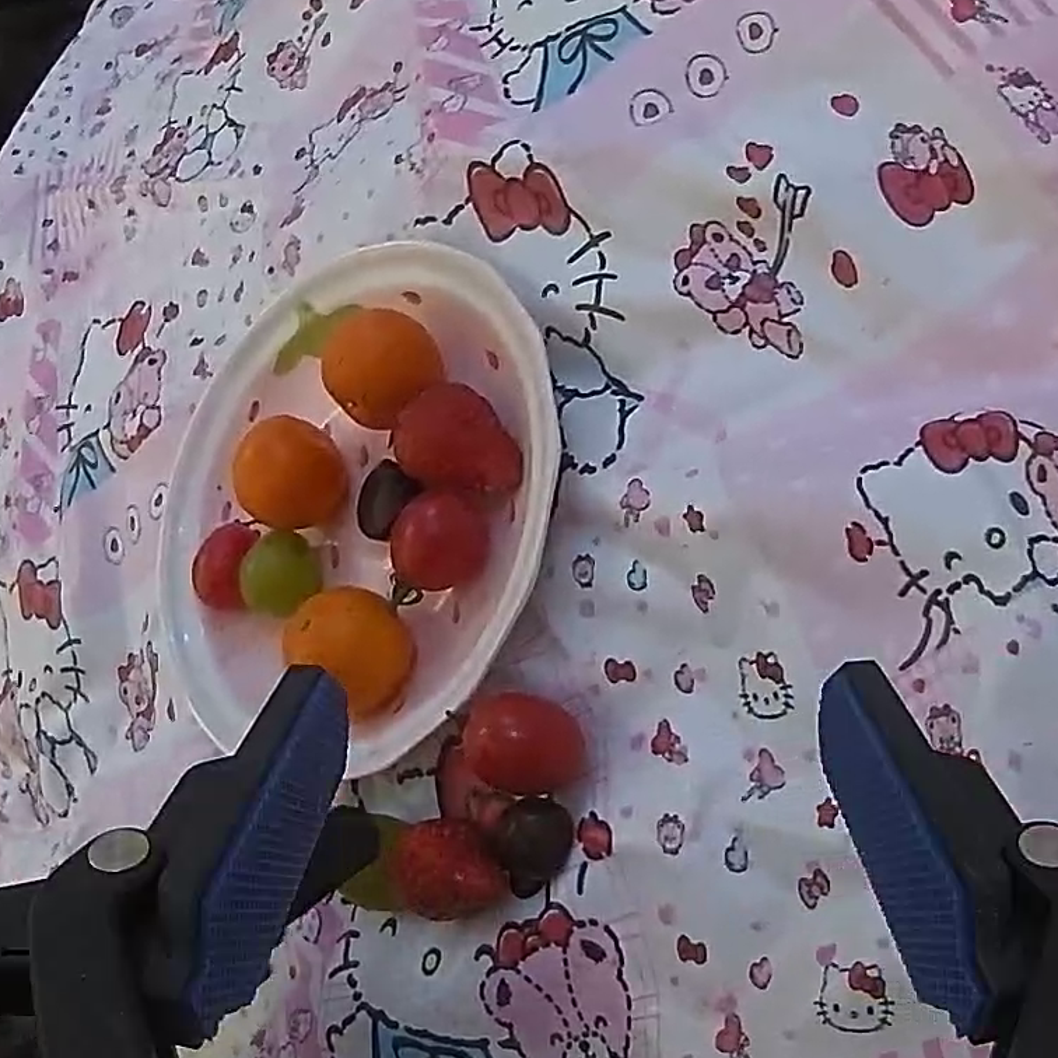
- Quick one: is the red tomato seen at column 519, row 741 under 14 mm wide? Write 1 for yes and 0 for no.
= 0
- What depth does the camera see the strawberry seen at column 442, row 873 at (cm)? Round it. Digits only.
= 22
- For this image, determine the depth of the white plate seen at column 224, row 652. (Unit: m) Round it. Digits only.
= 0.31
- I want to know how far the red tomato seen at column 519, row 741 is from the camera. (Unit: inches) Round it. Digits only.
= 9
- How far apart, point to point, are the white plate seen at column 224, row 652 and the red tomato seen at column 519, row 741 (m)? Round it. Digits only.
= 0.15
